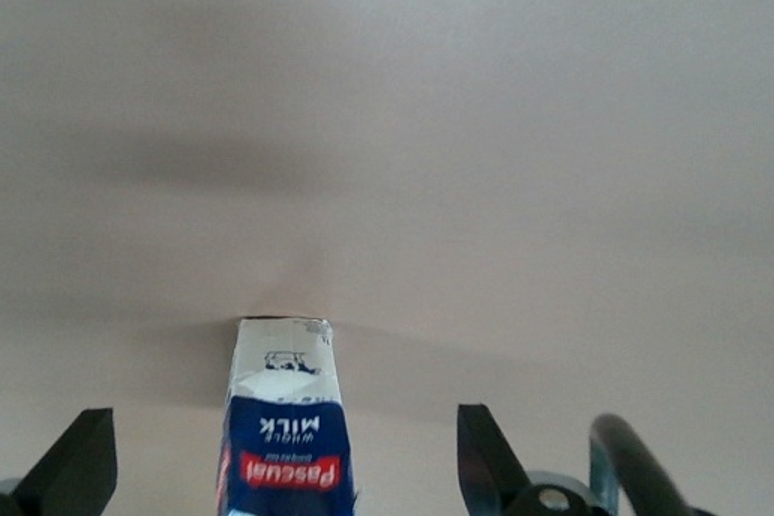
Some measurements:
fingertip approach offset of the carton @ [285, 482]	0.133 metres
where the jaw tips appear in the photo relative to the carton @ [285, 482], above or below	above
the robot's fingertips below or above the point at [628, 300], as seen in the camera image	below
